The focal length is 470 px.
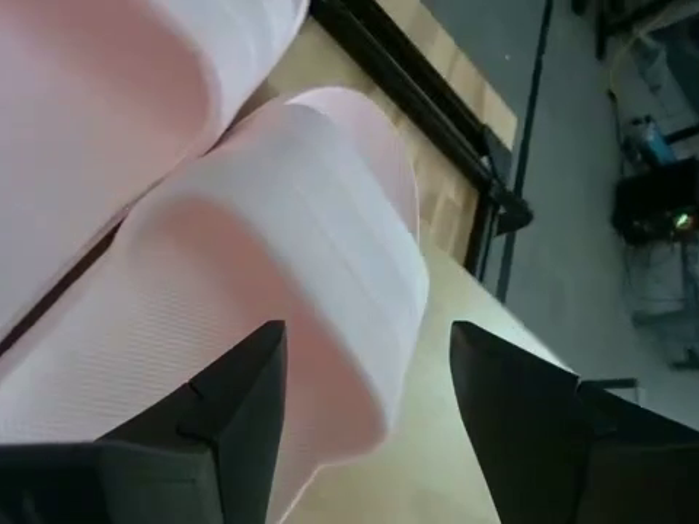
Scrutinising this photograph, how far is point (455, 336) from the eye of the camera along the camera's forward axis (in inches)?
3.98

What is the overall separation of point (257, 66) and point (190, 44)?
25mm

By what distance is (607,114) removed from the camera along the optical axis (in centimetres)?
365.4

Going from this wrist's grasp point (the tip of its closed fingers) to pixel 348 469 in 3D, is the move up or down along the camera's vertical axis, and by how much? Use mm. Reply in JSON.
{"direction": "down", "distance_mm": 64}

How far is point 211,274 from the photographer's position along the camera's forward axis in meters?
0.13

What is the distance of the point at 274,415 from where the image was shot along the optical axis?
9.0 cm

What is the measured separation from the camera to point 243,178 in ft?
0.41

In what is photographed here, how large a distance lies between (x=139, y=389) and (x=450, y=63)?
23.48 inches

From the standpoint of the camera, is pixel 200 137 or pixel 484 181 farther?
pixel 484 181

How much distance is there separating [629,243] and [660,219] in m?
0.27

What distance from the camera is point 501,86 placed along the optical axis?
105.55 inches

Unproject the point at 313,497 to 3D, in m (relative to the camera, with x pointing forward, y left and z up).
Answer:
(0.174, 0.013, -0.087)

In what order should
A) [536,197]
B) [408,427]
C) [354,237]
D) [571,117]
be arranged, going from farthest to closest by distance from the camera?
[571,117] → [536,197] → [408,427] → [354,237]

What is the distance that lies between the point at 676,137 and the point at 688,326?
67.81 inches

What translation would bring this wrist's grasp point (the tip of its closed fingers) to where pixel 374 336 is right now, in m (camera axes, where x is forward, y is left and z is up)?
(0.035, 0.000, -0.005)

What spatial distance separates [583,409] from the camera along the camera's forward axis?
0.213 ft

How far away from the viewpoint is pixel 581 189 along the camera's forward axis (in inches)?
118.80

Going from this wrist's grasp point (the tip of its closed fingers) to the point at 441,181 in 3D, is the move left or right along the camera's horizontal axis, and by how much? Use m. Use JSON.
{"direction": "right", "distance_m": 0.097}

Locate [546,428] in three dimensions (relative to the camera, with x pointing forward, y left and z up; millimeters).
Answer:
(67, -28, -24)

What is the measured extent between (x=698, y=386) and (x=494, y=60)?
270.7 centimetres

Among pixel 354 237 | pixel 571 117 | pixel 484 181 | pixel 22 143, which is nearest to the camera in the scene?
pixel 22 143

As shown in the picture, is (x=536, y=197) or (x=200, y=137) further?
(x=536, y=197)

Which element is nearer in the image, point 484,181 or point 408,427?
point 408,427

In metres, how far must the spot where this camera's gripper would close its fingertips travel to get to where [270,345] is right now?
0.03

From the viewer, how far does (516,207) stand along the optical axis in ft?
1.90

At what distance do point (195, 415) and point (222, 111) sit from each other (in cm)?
8.4

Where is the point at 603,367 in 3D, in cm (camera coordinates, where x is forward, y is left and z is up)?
(259.7, -137.7, -57.3)
